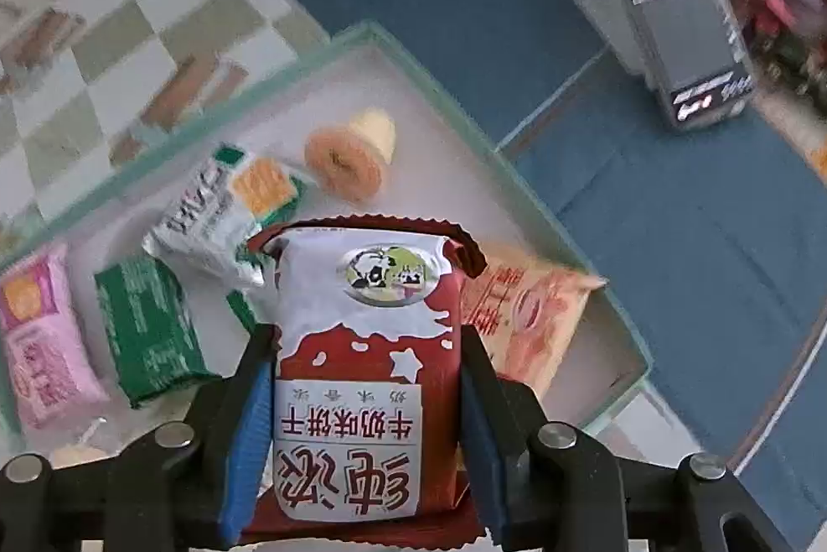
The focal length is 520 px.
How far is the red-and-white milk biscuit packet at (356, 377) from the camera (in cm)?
10.5
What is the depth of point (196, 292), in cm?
25.1
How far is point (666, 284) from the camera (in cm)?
22.6
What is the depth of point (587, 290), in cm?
19.8
